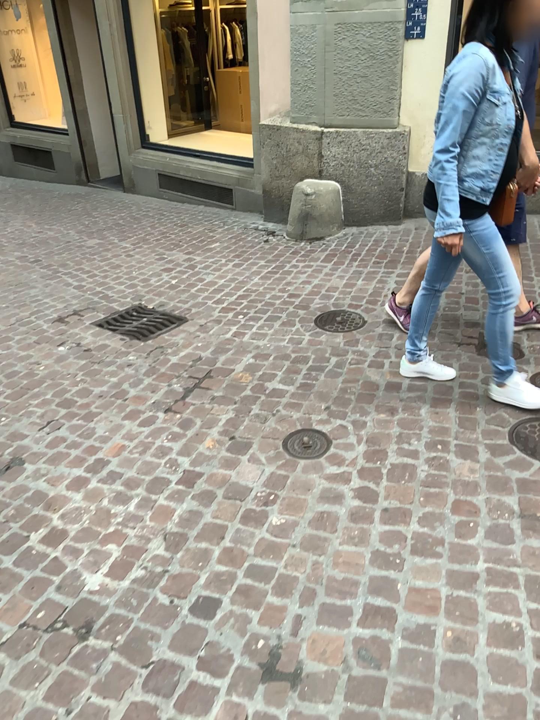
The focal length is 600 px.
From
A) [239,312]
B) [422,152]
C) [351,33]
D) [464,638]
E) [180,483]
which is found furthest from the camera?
[422,152]

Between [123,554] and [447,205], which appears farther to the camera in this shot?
[447,205]

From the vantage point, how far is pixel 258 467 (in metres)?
2.36

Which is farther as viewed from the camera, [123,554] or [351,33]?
[351,33]

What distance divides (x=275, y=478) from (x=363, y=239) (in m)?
2.78

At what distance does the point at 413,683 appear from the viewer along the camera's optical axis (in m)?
1.52

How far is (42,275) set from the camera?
459 centimetres

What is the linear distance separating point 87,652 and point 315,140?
4.06 m

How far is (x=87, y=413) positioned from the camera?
9.18 feet

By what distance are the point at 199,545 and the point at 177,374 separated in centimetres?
121

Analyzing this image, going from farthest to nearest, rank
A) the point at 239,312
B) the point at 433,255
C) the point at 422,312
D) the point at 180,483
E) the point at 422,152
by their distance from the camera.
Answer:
the point at 422,152 > the point at 239,312 > the point at 422,312 > the point at 433,255 > the point at 180,483

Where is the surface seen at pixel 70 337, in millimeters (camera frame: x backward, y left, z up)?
(-3568, 1183, 87)

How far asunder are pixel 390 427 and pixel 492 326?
58 cm

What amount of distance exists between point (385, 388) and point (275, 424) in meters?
0.55

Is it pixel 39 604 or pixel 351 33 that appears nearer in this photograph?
pixel 39 604

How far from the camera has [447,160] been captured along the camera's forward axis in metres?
2.13

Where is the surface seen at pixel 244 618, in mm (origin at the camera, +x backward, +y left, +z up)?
(-1733, 70, -771)

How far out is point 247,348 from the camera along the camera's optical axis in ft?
10.6

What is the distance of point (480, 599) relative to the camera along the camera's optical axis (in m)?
1.72

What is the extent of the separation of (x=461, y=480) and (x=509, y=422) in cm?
44

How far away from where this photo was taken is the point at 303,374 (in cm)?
295

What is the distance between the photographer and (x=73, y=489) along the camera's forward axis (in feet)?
7.59

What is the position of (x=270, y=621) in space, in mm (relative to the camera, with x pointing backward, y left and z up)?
(-1718, -3, -773)
